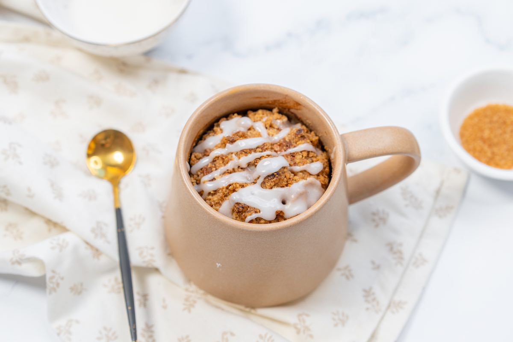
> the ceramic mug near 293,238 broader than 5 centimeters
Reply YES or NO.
YES.
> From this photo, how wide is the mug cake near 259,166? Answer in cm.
Approx. 6.8 centimeters.
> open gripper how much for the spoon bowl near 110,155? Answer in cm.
Approx. 2.8 centimeters.
